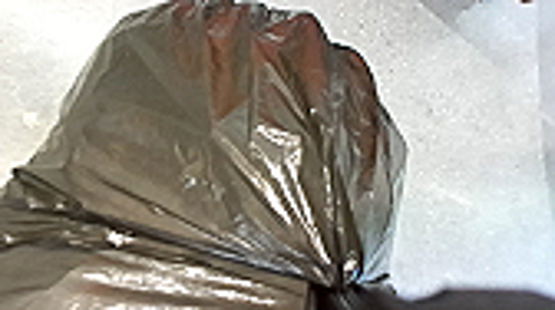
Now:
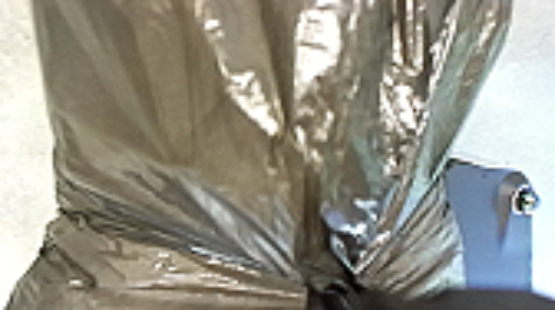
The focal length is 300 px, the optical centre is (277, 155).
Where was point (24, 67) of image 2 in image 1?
out of view
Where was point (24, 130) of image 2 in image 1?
out of view
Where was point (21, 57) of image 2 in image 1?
out of view
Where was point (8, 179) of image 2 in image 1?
out of view
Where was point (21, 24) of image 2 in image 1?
out of view
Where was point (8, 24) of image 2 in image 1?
out of view
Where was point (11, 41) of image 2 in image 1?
out of view
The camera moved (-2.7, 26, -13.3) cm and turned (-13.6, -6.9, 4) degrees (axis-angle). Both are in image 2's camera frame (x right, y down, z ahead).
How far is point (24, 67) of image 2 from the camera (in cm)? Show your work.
In image 1: out of view, so can't triangulate
Depth ≈ 51.6 cm
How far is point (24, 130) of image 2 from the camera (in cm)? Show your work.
In image 1: out of view, so can't triangulate
Depth ≈ 51.4 cm
